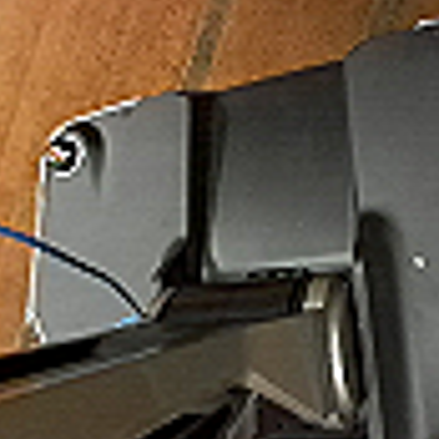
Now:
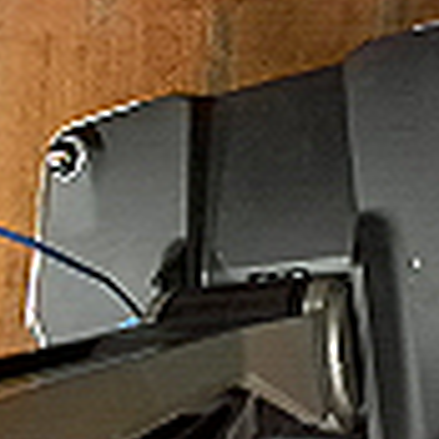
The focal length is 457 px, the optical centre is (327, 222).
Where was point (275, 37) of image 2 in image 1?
[337, 8]
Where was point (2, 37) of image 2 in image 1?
out of view
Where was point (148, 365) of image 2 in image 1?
on the gripper
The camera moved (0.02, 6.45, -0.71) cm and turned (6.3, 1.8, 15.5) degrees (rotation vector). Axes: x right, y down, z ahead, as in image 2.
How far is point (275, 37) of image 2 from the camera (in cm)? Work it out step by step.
Match in image 1: (337, 8)
Lens distortion: small
Corrected for the turn = (337, 8) rotated by (-6.3, -1.8, -15.5) degrees = (274, 72)
Shift in y = 72 - 37 = 35 px
Pixels from centre = 72 - 222 = -150 px
Depth = (focal length · move down - pixels from centre · move ahead) / shift = (457 · 6.45 - (-150) · (-0.71)) / 35 = (2947.65 - 106.5) / 35 = 2841.15 / 35 = 81.2 cm
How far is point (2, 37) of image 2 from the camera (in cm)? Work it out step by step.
Match in image 1: out of view, so can't triangulate
Estimated depth ≈ 104.5 cm
